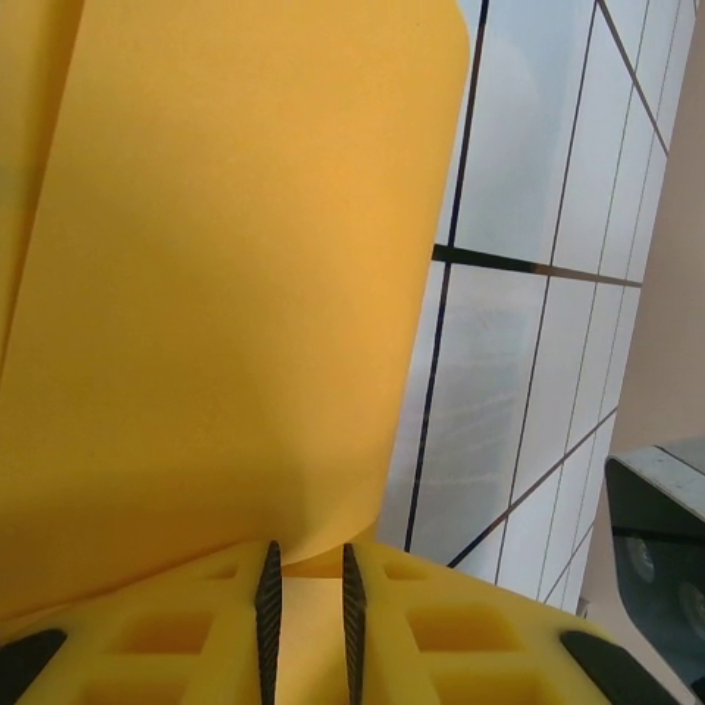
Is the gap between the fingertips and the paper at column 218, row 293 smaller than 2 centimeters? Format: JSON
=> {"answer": false}
